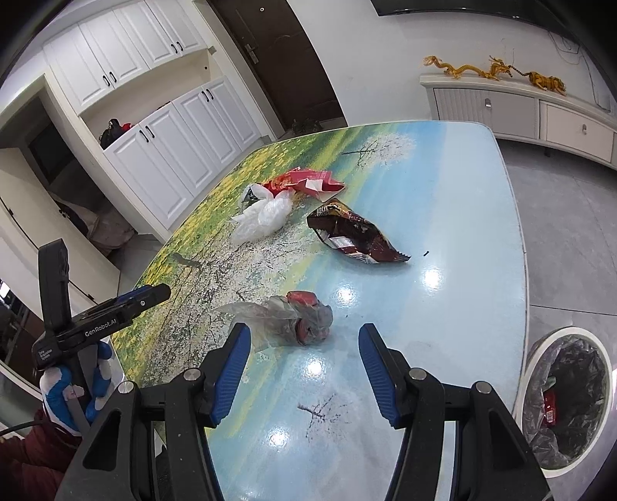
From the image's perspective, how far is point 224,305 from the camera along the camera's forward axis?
24.6cm

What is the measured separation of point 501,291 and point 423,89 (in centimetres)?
146.1

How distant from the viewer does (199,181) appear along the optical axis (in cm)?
177.9

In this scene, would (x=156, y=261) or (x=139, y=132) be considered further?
(x=139, y=132)

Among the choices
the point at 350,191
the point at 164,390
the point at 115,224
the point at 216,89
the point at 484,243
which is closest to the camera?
the point at 164,390

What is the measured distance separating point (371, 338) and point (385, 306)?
0.264 ft

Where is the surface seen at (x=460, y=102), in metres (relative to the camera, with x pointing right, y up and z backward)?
(0.733, 0.783, -0.726)

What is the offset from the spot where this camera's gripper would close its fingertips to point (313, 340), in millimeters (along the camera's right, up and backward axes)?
(6, -17, -42)

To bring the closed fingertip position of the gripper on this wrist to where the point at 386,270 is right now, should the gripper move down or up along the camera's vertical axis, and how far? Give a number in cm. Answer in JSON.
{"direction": "up", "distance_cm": 3.5}

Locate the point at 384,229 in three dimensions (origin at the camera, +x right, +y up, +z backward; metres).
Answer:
(0.077, 0.038, -0.220)

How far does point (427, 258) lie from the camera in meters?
0.180

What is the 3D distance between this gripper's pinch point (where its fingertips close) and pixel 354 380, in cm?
5.4

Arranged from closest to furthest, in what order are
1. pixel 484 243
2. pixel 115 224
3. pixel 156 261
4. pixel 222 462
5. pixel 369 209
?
pixel 222 462 < pixel 484 243 < pixel 369 209 < pixel 156 261 < pixel 115 224

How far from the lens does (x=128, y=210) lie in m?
1.532

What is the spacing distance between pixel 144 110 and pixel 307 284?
7.596 feet

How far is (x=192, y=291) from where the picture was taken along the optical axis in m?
0.292

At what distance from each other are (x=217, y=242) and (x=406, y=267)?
10.69 inches

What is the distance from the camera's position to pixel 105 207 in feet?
7.080

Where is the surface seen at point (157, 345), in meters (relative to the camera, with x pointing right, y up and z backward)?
(-0.192, -0.101, -0.255)

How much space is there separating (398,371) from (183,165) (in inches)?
80.83

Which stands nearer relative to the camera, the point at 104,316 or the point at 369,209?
the point at 104,316

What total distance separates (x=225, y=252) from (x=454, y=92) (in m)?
1.194

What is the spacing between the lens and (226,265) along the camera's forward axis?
0.964 ft

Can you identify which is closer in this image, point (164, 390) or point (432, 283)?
point (164, 390)

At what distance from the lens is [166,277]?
0.353 metres

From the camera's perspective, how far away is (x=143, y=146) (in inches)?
50.79

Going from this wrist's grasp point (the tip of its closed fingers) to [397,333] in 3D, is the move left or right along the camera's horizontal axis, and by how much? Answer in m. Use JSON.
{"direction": "right", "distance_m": 0.064}
